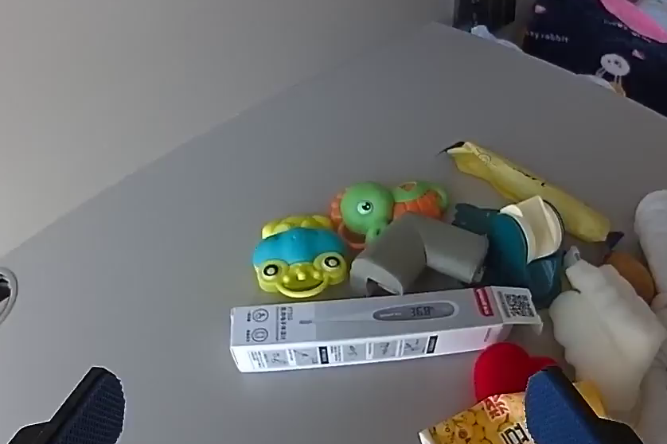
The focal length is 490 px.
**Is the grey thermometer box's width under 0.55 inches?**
no

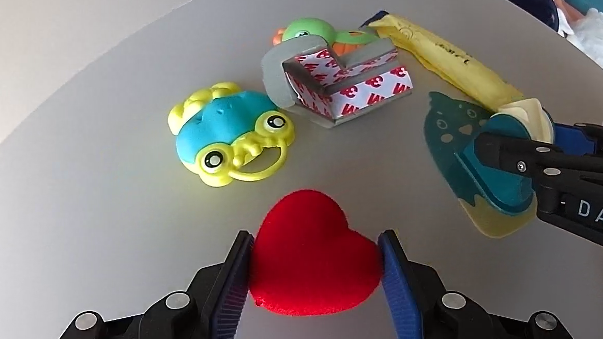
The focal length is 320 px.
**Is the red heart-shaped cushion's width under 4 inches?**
yes

